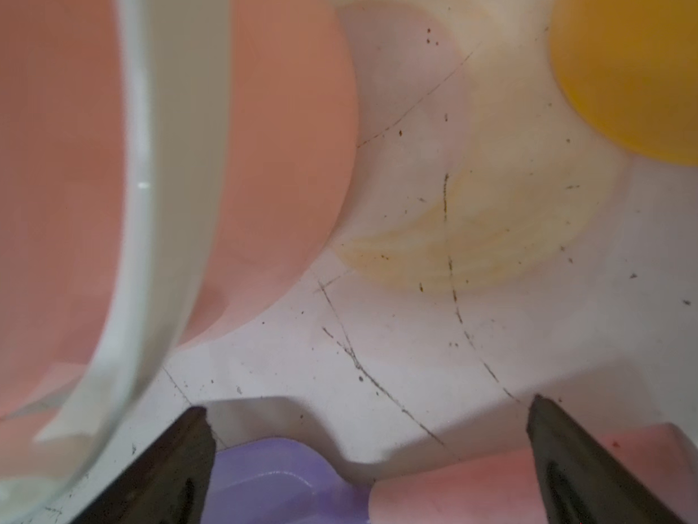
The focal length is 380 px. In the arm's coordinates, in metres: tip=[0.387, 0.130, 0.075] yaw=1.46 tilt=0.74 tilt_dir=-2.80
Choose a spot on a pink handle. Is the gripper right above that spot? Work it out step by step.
Pink handle: at (451, 501)
Going straight down, the gripper lands at: (422, 375)
Gap right in the image ≈ 0.013 m
Gap up in the image ≈ -0.031 m
Image right, in the arm's axes = (cos(yaw), sin(yaw)) = (cos(1.46), sin(1.46)) = (0.111, 0.994)
Image up, in the arm's axes = (-sin(yaw), cos(yaw)) = (-0.994, 0.111)
Move = gap right × image right + gap up × image up = 0.013 × (0.111, 0.994) + (-0.031) × (-0.994, 0.111) = (0.032, 0.009) m
Goal = tip + move = (0.387, 0.130) + (0.032, 0.009) = (0.419, 0.139) m
Length of the move = √(0.032² + 0.009²) = 0.033 m
Lined up (within 0.02 m)? 0.033 ≥ 0.02, so no
